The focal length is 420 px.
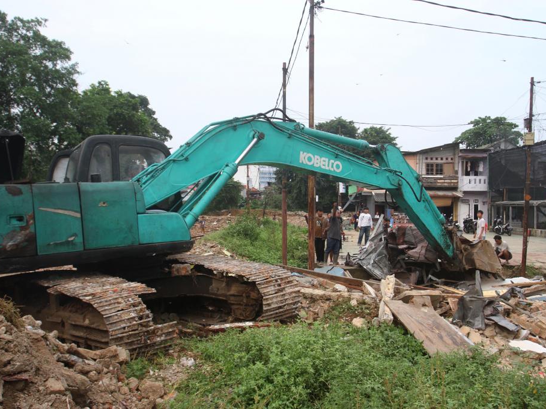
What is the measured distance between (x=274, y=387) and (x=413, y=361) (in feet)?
5.14

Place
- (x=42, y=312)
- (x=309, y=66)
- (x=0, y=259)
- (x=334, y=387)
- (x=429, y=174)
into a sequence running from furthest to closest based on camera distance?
(x=429, y=174) → (x=309, y=66) → (x=42, y=312) → (x=0, y=259) → (x=334, y=387)

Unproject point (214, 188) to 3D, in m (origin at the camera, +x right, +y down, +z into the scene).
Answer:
(-0.71, -0.19, 5.16)

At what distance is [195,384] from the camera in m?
3.40

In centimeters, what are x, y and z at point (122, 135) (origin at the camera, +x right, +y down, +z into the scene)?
(-183, -84, 519)

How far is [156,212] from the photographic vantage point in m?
4.71

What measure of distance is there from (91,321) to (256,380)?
1.73 m

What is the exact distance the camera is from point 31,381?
246 cm

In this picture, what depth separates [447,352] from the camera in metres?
4.06

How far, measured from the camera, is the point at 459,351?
3.96 m

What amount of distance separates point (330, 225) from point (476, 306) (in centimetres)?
619

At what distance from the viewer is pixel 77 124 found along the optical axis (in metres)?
18.0

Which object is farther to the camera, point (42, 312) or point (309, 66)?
point (309, 66)

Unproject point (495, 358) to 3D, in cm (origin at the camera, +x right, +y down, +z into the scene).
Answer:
(200, 139, 375)

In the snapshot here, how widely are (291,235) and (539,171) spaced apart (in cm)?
1646

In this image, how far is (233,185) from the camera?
30039 millimetres

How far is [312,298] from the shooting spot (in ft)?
20.2

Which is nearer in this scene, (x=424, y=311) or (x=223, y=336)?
(x=223, y=336)

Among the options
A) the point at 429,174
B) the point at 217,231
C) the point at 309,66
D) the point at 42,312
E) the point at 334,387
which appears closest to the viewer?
the point at 334,387

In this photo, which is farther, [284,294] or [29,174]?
[29,174]

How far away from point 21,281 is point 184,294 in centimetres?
175

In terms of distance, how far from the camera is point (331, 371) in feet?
10.7

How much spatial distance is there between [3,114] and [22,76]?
1.73 meters
